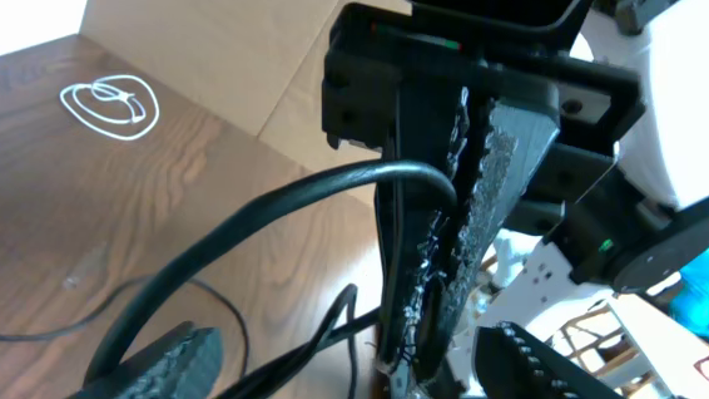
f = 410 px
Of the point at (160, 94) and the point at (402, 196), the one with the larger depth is the point at (160, 94).
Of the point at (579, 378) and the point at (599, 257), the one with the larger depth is the point at (599, 257).
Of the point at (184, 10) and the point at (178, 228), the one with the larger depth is the point at (184, 10).
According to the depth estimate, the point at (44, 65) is 68.4cm from the camera.
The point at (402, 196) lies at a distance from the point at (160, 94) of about 85.7cm.
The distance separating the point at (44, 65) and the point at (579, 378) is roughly 87.7cm.
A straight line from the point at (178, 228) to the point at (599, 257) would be 53.1cm long.
